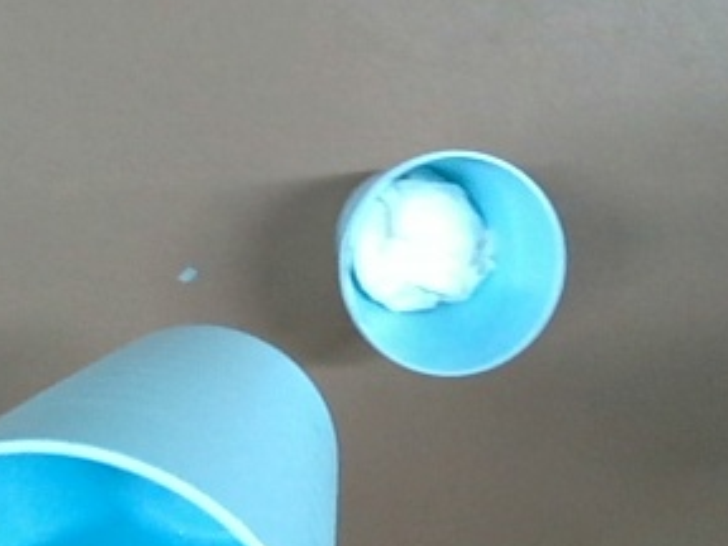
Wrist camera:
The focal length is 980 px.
<question>How far away from the viewer does point (721, 188) sit?</question>
<answer>42.5 centimetres</answer>
<question>How much extra depth does point (524, 46) have over point (92, 509)?</question>
<answer>18.4 centimetres</answer>
<question>Estimate how far from the lens point (49, 203) is.</question>
<answer>38.2 centimetres</answer>
<question>Point (506, 496) or point (41, 1): which one is farther away from the camera?</question>
<answer>point (506, 496)</answer>
<question>How far is it from point (41, 1) over to point (49, 203)?</question>
<answer>7.6 centimetres</answer>
<question>How far apart, point to point, are point (92, 509) and point (524, 46)?</question>
<answer>26.6 centimetres</answer>
<question>Please report the distance between the lens and point (264, 504).</question>
<answer>14.5 centimetres</answer>
<question>distance from point (506, 496) to point (264, 504)?</question>
<answer>30.7 centimetres</answer>
